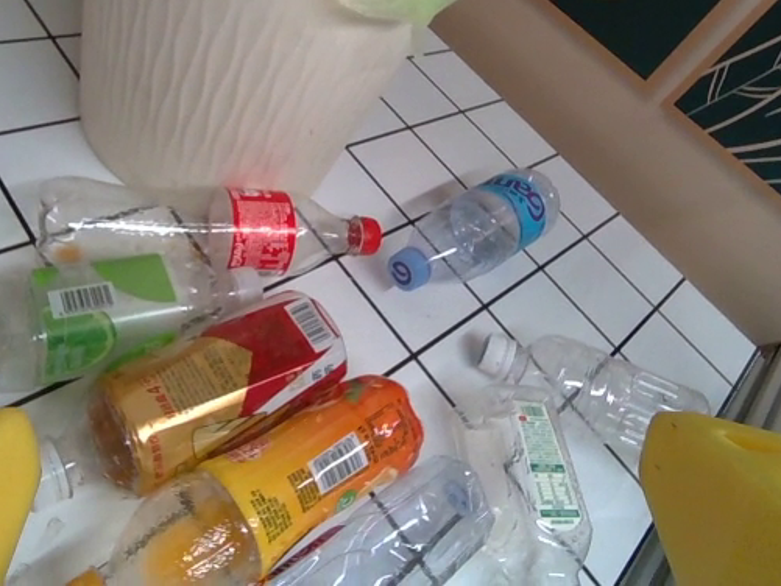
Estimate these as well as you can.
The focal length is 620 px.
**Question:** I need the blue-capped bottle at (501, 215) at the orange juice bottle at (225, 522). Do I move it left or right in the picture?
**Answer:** Left.

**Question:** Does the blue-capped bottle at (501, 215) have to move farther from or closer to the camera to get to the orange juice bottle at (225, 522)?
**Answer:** Closer.

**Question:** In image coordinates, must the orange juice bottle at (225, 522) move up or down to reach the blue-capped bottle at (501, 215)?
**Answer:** Up.

